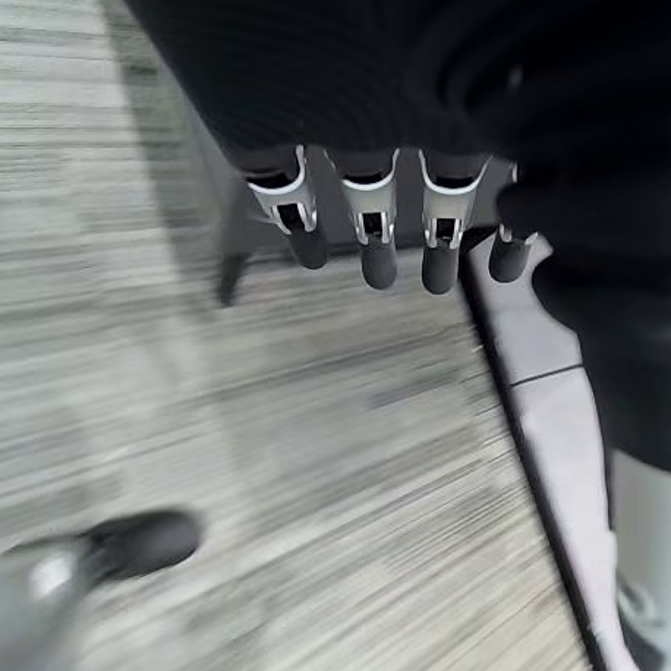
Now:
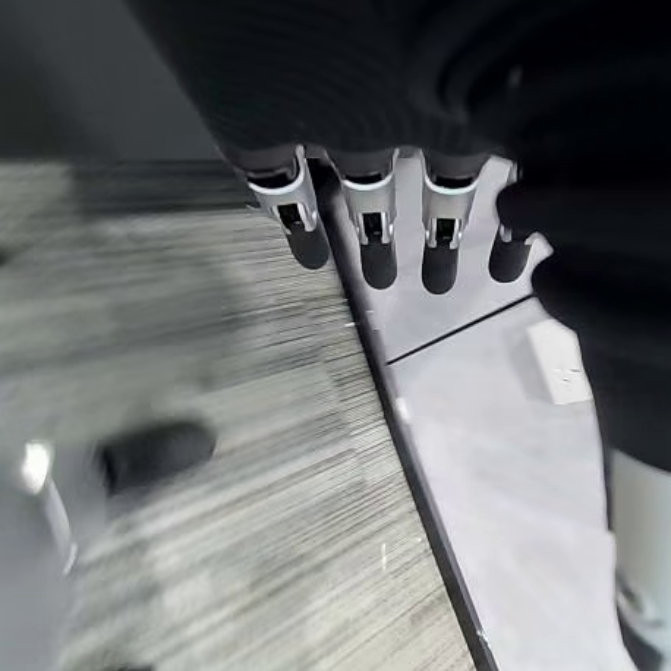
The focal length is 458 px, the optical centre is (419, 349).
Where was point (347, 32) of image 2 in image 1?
on the gripper
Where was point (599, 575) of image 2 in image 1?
out of view
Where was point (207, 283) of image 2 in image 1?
[373, 315]
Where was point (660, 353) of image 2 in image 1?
on the gripper
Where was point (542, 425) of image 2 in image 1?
out of view
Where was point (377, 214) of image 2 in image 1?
on the gripper
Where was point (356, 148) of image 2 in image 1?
on the gripper
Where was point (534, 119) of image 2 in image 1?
on the gripper
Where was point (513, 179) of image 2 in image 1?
on the gripper
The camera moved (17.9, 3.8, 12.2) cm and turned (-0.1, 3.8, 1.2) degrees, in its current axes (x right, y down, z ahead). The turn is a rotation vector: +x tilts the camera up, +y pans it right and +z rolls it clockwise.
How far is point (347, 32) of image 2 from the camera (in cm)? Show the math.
Same point in image 1: it moves with the camera, so can't triangulate
Depth by eye ~ 6.3 cm
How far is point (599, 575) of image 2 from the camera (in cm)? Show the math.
Same point in image 1: out of view, so can't triangulate
Depth by eye ~ 50.4 cm
